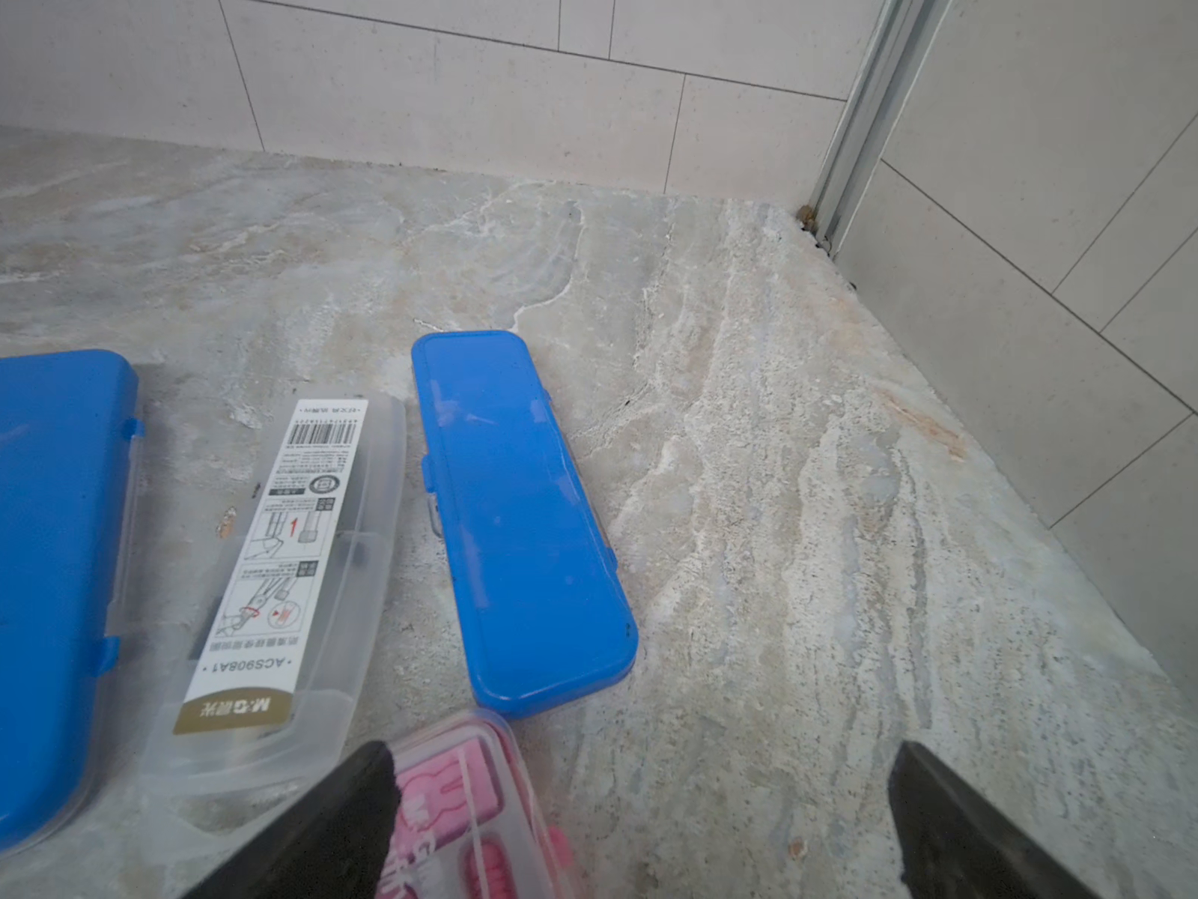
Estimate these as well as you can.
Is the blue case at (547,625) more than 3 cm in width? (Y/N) Y
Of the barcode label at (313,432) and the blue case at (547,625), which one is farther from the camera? the barcode label
